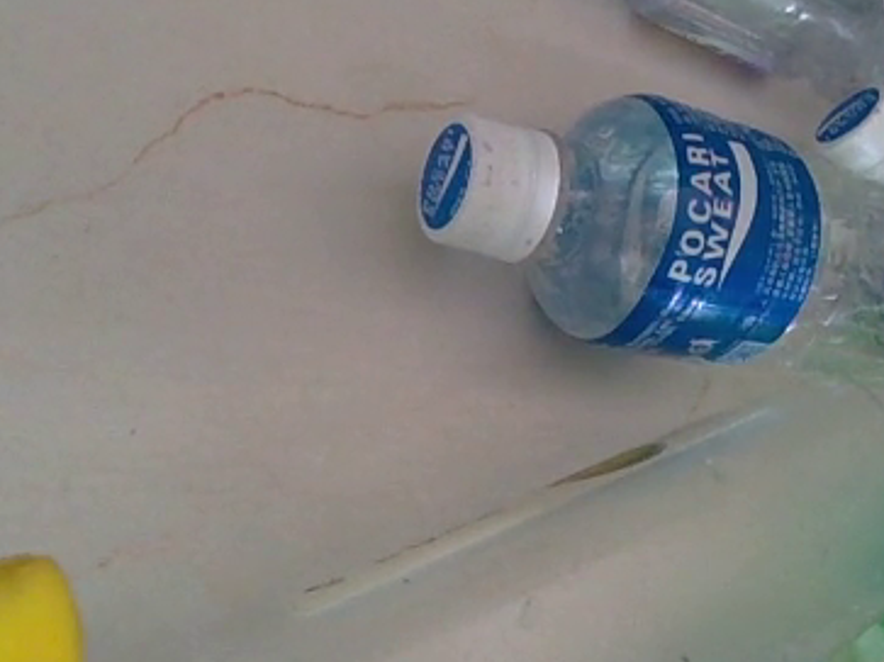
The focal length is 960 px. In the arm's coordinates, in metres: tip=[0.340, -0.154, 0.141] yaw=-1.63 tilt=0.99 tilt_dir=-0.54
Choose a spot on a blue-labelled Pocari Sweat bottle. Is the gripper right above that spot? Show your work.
Blue-labelled Pocari Sweat bottle: at (731, 237)
Where the gripper would land: (191, 619)
Gap right in the image ≈ 0.092 m
Gap up in the image ≈ 0.081 m
Image right, in the arm's axes = (cos(yaw), sin(yaw)) = (cos(-1.63), sin(-1.63)) = (-0.059, -0.998)
Image up, in the arm's axes = (-sin(yaw), cos(yaw)) = (0.998, -0.059)
Move = gap right × image right + gap up × image up = 0.092 × (-0.059, -0.998) + 0.081 × (0.998, -0.059) = (0.075, -0.097) m
New position = tip + move = (0.340, -0.154) + (0.075, -0.097) = (0.415, -0.251) m
Distance to move = √(0.075² + (-0.097)²) = 0.123 m
Lined up (within 0.02 m)? 0.123 ≥ 0.02, so no
